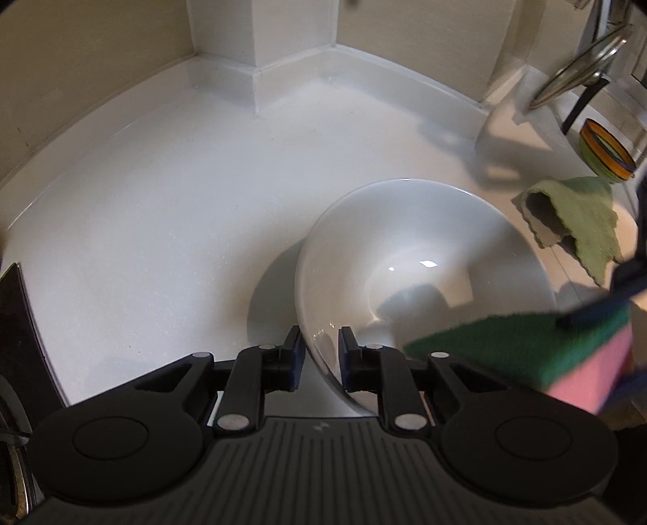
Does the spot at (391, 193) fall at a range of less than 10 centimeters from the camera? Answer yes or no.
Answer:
No.
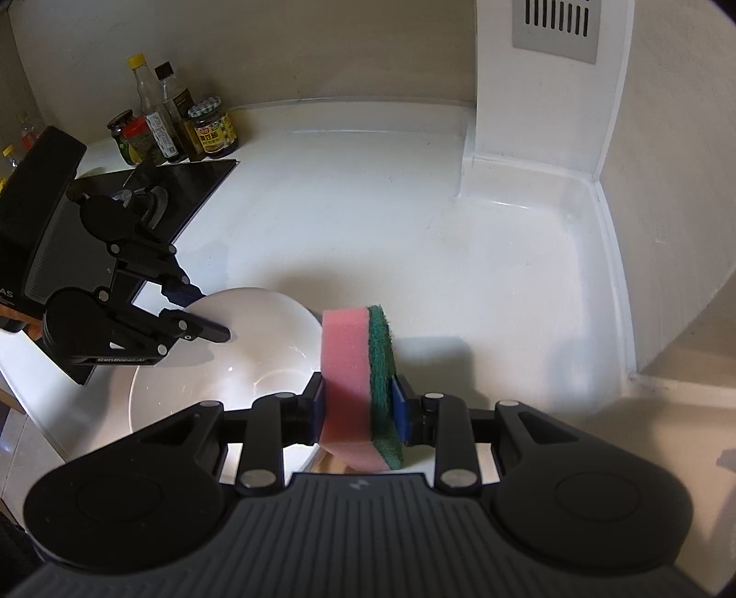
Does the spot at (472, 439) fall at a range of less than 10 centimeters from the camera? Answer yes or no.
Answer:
Yes.
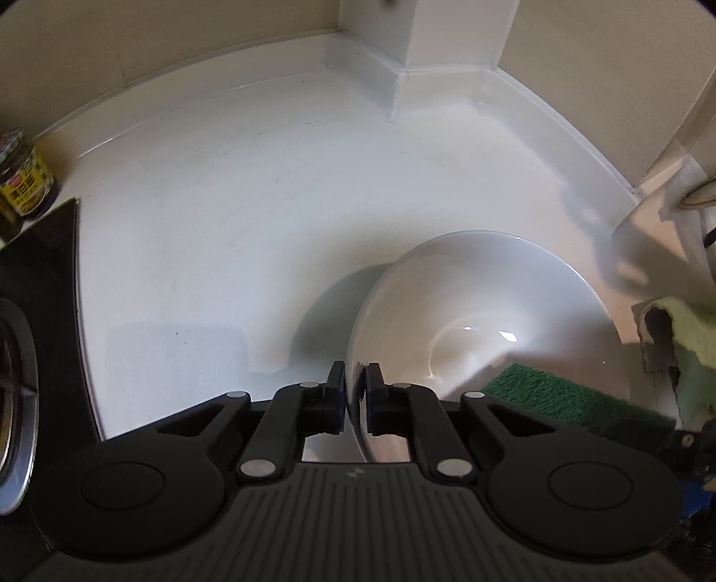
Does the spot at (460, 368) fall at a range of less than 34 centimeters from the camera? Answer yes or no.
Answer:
Yes.
